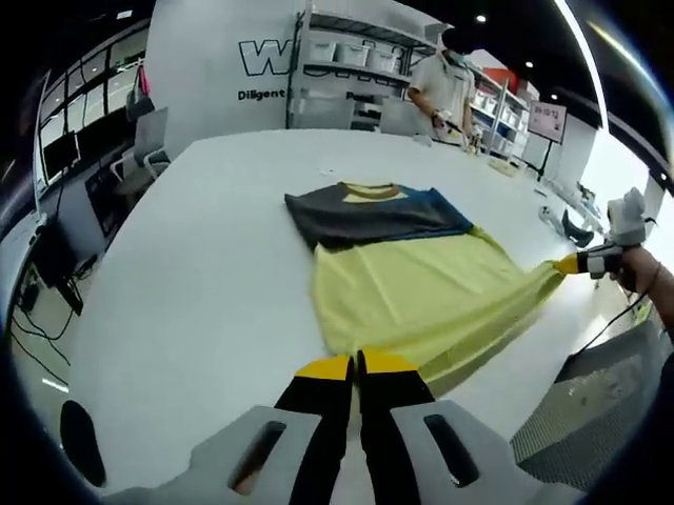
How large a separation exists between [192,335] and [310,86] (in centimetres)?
271.8

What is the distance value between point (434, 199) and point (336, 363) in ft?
1.416

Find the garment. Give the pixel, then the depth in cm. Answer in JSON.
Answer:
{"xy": [412, 283], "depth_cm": 26.1}

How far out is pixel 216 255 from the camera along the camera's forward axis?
0.260m

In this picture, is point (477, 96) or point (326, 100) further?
point (477, 96)

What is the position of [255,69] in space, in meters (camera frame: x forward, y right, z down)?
(1.673, -0.942, -1.969)

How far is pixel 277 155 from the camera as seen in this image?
583mm

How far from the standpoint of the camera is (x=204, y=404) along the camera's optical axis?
12.6cm

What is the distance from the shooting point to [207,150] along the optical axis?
624mm

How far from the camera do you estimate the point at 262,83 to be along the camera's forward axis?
182.1 cm

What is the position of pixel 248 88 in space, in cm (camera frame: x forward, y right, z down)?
(179.0, -102.9, -177.8)

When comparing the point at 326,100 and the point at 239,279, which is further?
the point at 326,100

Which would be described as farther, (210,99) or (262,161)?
(210,99)

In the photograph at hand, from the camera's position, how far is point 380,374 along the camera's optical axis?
81 millimetres

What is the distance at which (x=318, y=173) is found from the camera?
495 millimetres

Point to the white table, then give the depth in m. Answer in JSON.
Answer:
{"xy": [190, 273], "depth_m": 0.230}

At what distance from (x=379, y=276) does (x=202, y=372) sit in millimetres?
219

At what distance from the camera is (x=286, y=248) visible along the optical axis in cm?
28.5

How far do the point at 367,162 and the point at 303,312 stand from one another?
0.512 metres
